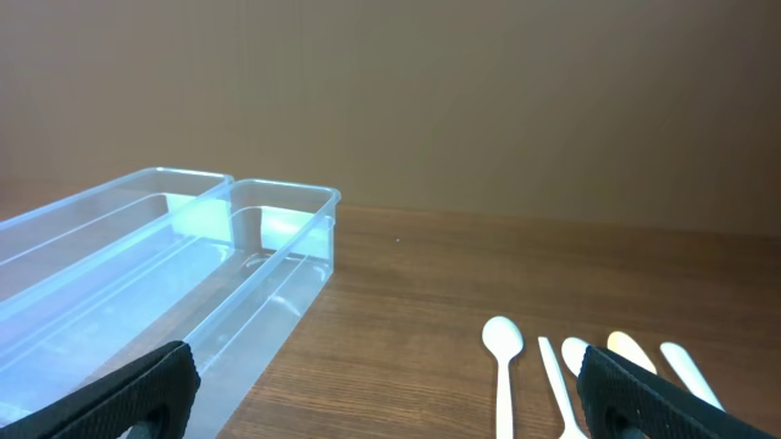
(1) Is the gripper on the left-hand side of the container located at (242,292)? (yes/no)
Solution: No
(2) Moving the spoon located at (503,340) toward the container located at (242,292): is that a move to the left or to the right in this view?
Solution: Left
